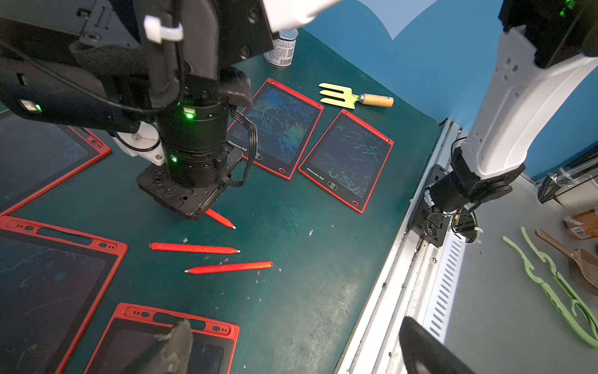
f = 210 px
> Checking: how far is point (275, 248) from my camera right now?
31.5 cm
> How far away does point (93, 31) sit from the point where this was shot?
10.4 cm
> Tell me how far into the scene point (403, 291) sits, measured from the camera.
34.0 cm
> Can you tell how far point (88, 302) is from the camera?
23.3 cm
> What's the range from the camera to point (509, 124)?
23.9 cm
